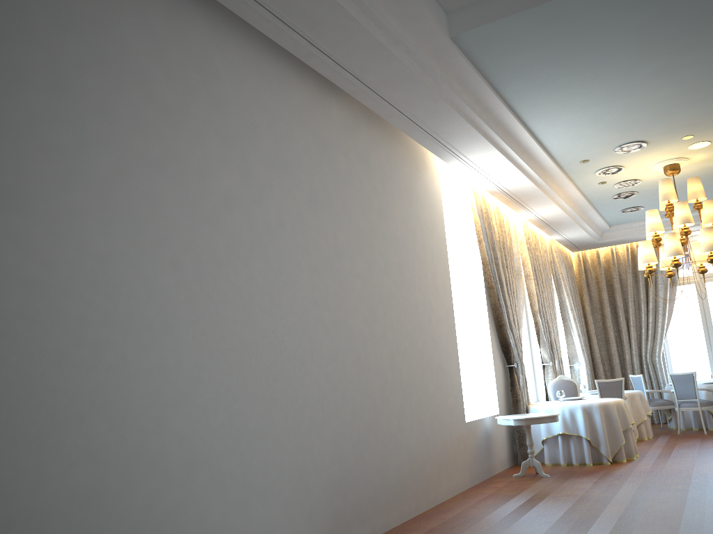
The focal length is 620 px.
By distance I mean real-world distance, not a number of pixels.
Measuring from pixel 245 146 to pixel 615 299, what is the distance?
1183 centimetres

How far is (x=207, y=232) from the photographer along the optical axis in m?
4.20

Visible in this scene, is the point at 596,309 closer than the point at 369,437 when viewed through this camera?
No

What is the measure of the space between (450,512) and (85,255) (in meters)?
4.51

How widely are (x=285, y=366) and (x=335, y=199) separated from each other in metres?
1.78

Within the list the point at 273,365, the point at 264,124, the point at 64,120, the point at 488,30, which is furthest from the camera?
the point at 488,30

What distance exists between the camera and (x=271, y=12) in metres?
4.56

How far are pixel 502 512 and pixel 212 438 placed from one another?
3.40 meters

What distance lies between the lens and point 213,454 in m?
3.91

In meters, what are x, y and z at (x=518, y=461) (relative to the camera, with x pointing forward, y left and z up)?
(9.30, -2.44, -2.93)

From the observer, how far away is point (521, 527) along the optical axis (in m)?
5.39

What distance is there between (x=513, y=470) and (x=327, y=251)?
4.92 metres

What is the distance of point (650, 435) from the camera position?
432 inches

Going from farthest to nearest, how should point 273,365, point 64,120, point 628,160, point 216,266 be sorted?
point 628,160, point 273,365, point 216,266, point 64,120

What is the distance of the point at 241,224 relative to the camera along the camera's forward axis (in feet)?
14.9

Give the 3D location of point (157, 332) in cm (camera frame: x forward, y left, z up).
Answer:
(368, 119, -39)

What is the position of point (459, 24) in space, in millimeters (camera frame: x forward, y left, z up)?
(5497, -920, 2160)

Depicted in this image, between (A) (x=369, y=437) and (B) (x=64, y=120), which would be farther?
(A) (x=369, y=437)

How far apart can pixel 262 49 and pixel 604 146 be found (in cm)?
544

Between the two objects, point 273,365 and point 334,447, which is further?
point 334,447

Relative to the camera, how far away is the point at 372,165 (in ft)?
21.6

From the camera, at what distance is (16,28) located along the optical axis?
3196 millimetres

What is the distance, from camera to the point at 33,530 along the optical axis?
2.86m
